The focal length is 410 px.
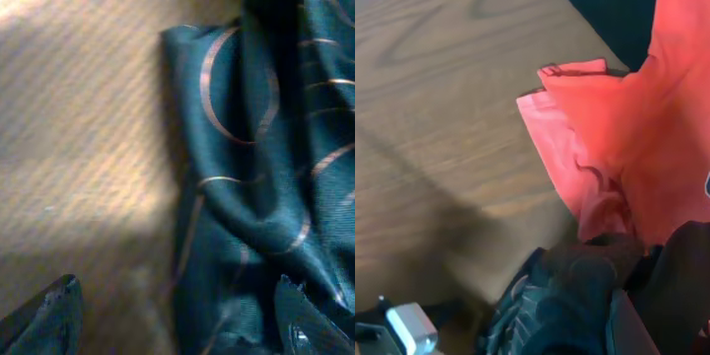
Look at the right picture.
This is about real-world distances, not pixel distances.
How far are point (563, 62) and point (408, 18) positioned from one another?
0.727 ft

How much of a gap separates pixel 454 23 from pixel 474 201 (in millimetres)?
224

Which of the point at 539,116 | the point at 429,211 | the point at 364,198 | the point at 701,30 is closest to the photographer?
the point at 701,30

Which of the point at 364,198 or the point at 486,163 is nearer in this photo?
the point at 486,163

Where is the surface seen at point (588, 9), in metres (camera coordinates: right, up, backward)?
(0.065, 0.192, -0.458)

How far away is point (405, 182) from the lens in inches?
20.46

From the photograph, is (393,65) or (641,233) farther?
(393,65)

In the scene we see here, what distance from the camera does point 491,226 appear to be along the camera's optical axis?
47.4 cm

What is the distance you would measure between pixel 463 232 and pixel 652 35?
303 mm

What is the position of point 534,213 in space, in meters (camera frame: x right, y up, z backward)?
(0.004, -0.040, -0.458)

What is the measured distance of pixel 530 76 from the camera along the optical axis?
18.87 inches

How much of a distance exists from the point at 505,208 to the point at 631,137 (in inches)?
6.45

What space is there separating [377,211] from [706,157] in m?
0.391

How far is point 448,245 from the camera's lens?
0.490m

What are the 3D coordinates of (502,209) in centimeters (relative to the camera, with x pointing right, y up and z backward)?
(-3.2, -3.7, -47.2)

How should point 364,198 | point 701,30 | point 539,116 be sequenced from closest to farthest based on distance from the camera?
1. point 701,30
2. point 539,116
3. point 364,198

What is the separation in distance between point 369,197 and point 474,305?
190mm

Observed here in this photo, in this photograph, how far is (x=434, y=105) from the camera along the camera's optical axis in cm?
51.9

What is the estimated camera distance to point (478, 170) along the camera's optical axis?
1.601 feet

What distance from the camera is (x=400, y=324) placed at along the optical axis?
343mm

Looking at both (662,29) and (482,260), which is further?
(482,260)

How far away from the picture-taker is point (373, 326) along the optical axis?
35.1cm

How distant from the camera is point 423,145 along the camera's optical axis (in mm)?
517
